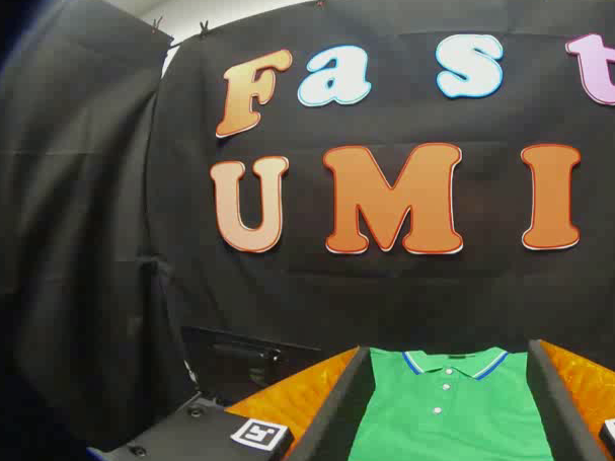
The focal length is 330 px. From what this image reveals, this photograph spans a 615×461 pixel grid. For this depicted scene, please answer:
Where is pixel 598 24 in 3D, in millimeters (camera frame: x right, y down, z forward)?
(813, -783, 509)

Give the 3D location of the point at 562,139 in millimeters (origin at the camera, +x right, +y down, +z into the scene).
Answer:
(638, -279, 619)

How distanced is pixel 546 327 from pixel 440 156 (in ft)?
2.047

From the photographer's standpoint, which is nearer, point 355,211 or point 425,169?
point 425,169

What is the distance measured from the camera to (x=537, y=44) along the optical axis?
24.55 inches

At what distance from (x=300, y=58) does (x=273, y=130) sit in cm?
29.9

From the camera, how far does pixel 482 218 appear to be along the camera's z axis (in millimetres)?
731

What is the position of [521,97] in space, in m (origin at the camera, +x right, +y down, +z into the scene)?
(0.536, -0.418, 0.662)

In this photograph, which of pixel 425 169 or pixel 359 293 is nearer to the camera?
pixel 425 169

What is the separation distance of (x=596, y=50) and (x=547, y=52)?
0.174 meters

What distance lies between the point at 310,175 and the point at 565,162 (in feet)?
2.326

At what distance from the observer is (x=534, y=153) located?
657mm

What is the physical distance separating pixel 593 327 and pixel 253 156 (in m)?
1.191

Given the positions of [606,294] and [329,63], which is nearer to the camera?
[606,294]

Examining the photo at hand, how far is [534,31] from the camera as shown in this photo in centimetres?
62.3

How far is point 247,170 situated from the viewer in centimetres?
103.9

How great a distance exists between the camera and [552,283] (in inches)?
26.09

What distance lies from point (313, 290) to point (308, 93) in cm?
67.7

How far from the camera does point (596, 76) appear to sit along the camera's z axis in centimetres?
54.5

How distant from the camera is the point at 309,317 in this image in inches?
38.64

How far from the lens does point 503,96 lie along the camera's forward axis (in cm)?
68.6
